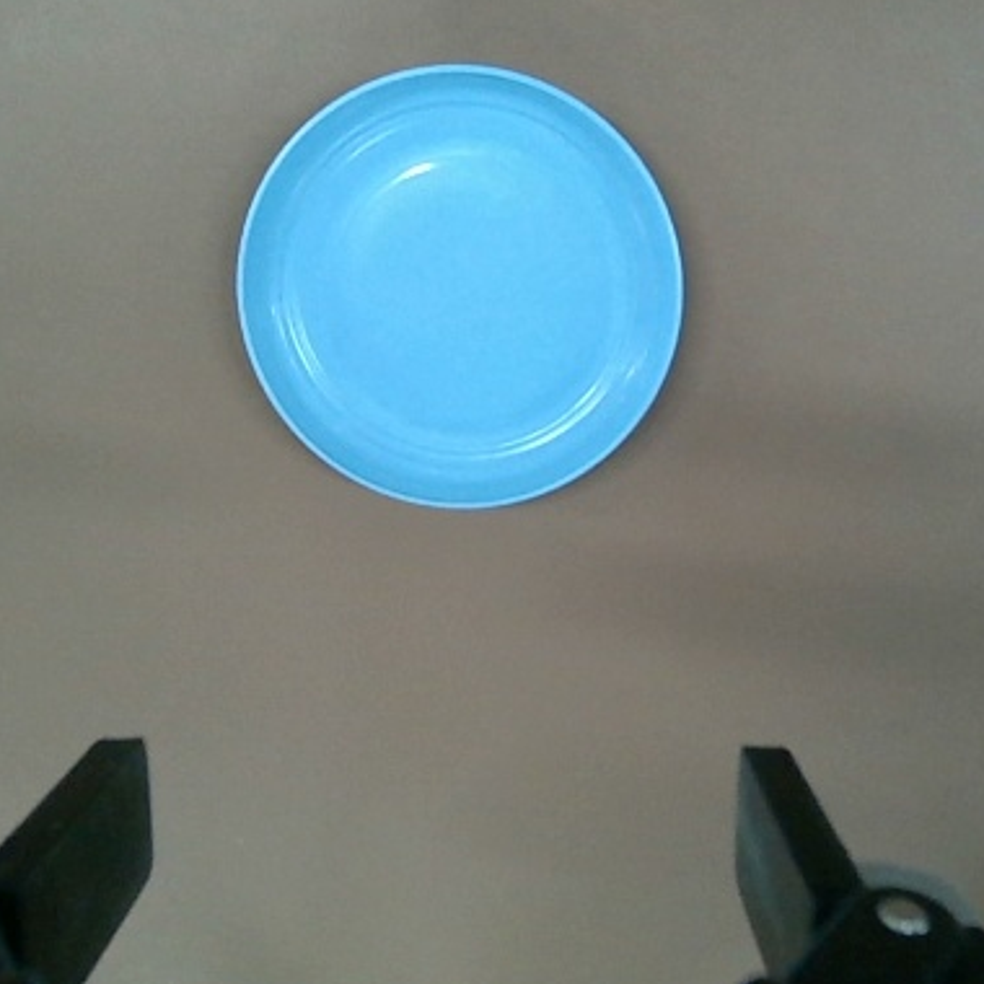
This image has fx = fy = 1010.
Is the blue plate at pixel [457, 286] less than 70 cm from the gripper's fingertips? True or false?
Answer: true
